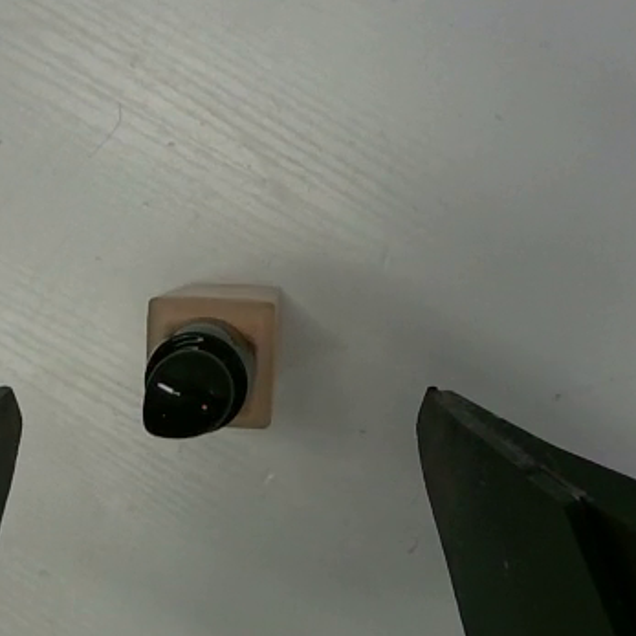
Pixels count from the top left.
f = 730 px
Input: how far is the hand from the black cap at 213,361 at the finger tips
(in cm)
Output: approximately 1.0 cm
